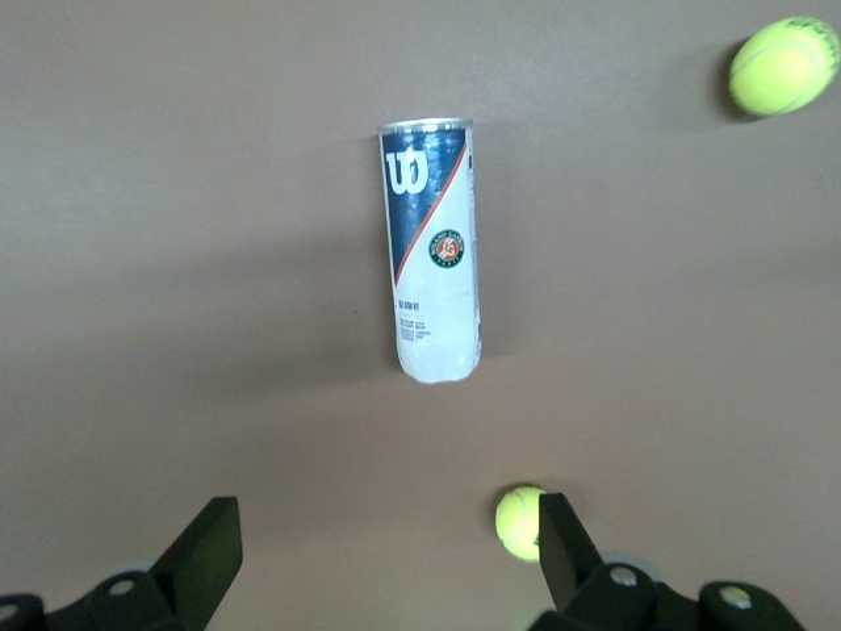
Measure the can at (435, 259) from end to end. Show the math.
Physical size ≈ 20.6 cm
Opposite edges: (425, 118), (445, 381)
Size in the image = √((445 − 425)² + (381 − 118)²) = 264 px
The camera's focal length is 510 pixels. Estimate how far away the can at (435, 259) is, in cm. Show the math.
Distance from the camera = focal length × physical size ÷ size in the image = 510 × 20.6 ÷ 264 = 39.8 cm
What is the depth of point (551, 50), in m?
0.408
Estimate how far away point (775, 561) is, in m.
0.560
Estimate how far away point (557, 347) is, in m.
0.485
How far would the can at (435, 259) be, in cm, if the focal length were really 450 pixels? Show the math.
Distance from the camera = focal length × physical size ÷ size in the image = 450 × 20.6 ÷ 264 = 35.1 cm
